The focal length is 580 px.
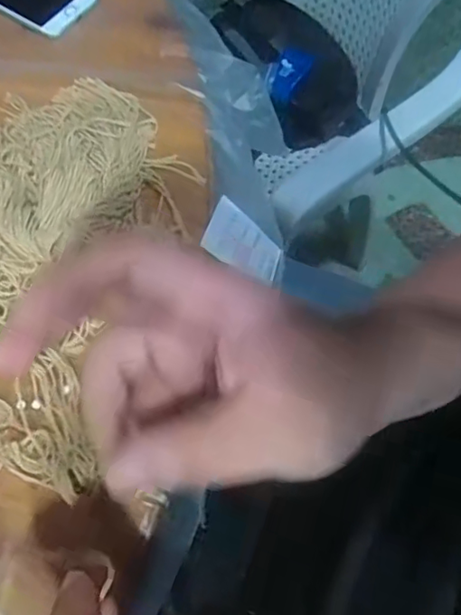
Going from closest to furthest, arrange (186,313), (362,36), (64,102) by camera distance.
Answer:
(186,313), (64,102), (362,36)

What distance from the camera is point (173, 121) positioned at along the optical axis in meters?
0.444

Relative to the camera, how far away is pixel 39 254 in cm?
36.2

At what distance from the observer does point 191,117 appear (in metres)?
0.446

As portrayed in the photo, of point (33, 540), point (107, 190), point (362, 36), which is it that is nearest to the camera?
point (33, 540)

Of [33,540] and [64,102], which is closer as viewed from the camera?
[33,540]

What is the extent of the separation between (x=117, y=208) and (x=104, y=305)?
189 mm

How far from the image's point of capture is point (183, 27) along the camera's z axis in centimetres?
48.8

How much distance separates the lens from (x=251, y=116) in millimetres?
509

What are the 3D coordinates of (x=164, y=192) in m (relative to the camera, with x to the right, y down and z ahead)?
(-0.048, -0.084, 0.418)

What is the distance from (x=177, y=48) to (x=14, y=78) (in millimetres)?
137

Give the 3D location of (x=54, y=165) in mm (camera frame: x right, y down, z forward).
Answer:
(-124, -99, 400)

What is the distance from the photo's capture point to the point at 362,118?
2.840ft

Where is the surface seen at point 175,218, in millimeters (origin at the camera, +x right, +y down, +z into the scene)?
(-39, -64, 412)

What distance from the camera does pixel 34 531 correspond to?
342 mm

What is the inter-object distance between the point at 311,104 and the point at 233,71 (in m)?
0.452

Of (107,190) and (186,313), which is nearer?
(186,313)

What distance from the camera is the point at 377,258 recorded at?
4.040 ft

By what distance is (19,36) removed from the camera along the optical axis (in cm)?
47.8

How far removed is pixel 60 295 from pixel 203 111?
272mm

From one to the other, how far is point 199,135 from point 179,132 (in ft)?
0.052

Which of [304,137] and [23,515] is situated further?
[304,137]

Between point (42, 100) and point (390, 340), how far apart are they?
33.7 centimetres
